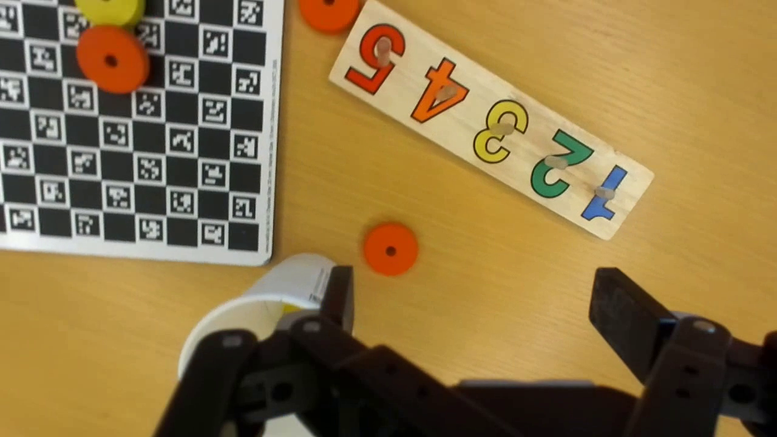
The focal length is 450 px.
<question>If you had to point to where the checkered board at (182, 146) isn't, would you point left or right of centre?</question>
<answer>right</answer>
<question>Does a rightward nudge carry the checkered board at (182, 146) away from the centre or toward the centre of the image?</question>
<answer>toward the centre</answer>
